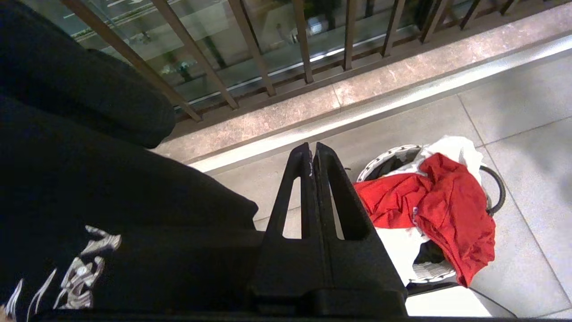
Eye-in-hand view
farther from camera: the garment at (428, 201) or the basket at (384, 158)?
[1] the basket
[2] the garment
1
Find the real distance, not the image one, between the spot at pixel (340, 62) and the garment at (428, 201).
[1] 112.4 centimetres
[2] 243.7 centimetres
[3] 51.9 centimetres
3
how far away is the white T-shirt at (451, 146) from the camera in this shot
[1] 80.8 centimetres
[2] 118.4 centimetres
1
How far from the camera would you say the spot at pixel (182, 141) is?
[1] 443.7 centimetres
[2] 102.6 centimetres
[3] 922.8 centimetres
[4] 213.4 centimetres
2
I'd like the distance from the camera to the spot at pixel (509, 245).
[1] 105.0 centimetres
[2] 233.4 centimetres
[3] 156.6 centimetres
[4] 348.0 centimetres
1
Determine the distance from the spot at pixel (178, 31) to the basket at (384, 158).
[1] 64.4 centimetres
[2] 33.7 centimetres
1
please estimate depth for the spot at pixel (340, 62)
[1] 495.4 centimetres
[2] 286.9 centimetres
[3] 166.2 centimetres
[4] 96.2 centimetres
4
Which has the lower depth value, the spot at pixel (323, 63) or the spot at pixel (178, 31)?
[1] the spot at pixel (178, 31)
[2] the spot at pixel (323, 63)
1
